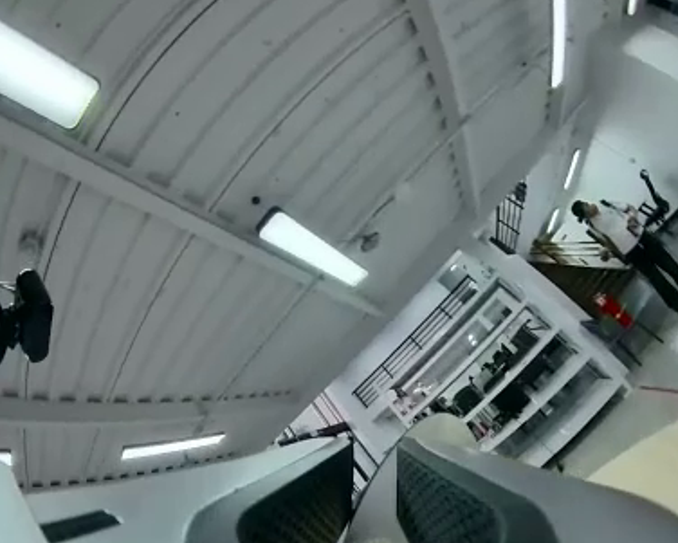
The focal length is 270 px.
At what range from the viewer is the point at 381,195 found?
2576 millimetres

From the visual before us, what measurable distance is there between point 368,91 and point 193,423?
384.3 cm

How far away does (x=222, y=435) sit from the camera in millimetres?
2901

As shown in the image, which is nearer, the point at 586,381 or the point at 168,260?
the point at 168,260

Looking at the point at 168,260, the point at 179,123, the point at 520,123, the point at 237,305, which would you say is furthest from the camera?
the point at 520,123

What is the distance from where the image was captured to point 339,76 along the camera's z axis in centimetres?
163.0

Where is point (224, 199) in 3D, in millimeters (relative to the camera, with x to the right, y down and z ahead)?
(-750, -476, 1739)

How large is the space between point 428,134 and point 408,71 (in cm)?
67.5

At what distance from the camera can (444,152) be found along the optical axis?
8.744ft

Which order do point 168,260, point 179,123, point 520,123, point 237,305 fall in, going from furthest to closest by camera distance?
point 520,123, point 237,305, point 168,260, point 179,123

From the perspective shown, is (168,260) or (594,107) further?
(594,107)

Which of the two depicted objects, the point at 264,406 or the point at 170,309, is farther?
the point at 264,406

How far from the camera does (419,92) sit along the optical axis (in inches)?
79.41

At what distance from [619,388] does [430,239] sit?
2.929 m

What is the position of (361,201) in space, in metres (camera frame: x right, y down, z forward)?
(0.197, -0.647, 2.471)

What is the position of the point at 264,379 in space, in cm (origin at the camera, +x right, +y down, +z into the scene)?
(-99.0, 137.2, 332.5)

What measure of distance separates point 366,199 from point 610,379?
3195 millimetres

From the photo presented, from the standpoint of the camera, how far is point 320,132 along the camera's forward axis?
1.824m

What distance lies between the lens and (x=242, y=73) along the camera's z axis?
132.9 centimetres

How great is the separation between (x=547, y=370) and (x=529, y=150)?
325.4 cm

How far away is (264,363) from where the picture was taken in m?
3.103

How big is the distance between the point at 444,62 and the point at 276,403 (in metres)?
4.396

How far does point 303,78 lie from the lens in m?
1.526
